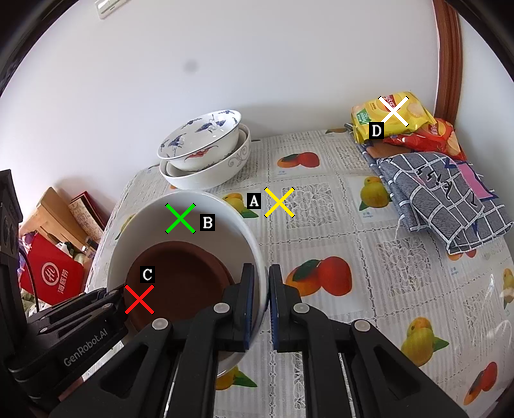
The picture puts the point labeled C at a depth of 10.4cm.
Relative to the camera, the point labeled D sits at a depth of 28.5cm.
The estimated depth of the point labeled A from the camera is 31.6cm.
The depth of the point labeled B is 13.9cm.
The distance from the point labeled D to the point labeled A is 30.2cm.
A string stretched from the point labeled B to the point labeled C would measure 6.6cm.
